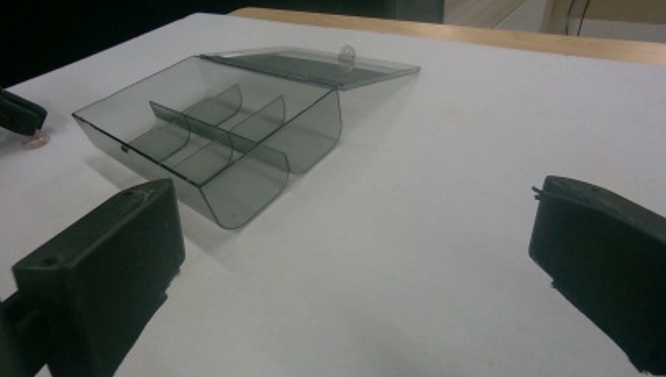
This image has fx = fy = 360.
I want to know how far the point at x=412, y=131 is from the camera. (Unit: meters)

0.276 meters

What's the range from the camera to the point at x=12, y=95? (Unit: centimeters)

34.3 centimeters

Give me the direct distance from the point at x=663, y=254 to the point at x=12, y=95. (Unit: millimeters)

474 millimeters

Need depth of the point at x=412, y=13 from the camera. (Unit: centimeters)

173.5 centimeters

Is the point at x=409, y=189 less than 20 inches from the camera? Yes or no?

yes

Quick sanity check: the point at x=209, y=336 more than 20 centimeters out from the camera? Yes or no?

no

